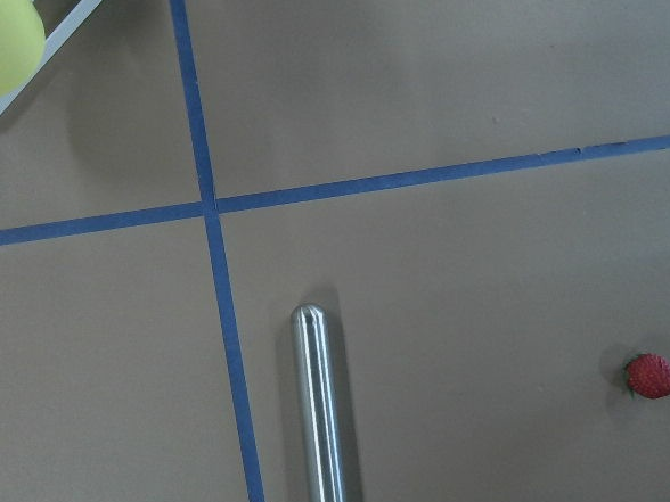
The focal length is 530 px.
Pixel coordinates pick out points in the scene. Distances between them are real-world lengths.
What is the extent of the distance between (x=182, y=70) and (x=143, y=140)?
5.4cm

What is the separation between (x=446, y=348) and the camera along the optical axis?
36.3 centimetres

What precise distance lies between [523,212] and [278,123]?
0.597ft

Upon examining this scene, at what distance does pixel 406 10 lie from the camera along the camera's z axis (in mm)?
373

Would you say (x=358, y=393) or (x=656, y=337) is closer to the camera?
(x=358, y=393)

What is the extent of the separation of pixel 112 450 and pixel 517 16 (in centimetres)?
40.5

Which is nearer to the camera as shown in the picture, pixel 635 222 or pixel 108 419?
pixel 108 419

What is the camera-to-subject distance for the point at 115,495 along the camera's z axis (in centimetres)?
33.6

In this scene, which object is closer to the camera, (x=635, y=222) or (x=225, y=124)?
(x=225, y=124)

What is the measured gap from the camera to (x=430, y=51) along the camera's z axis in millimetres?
373

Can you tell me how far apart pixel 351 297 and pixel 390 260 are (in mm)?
37

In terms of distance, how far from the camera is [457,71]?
1.228ft

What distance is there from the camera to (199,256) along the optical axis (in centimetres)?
34.9

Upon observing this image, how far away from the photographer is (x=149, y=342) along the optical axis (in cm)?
34.3

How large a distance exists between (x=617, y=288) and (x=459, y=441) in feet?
0.519

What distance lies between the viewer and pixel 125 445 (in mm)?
338

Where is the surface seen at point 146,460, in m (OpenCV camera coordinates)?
(-0.120, 0.134, 0.339)

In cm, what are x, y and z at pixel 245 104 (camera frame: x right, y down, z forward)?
(-6.0, -9.8, 35.8)

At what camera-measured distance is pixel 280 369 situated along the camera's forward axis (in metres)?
0.351

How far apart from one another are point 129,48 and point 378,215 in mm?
198

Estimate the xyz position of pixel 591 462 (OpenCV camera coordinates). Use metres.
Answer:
(0.182, 0.151, 0.369)
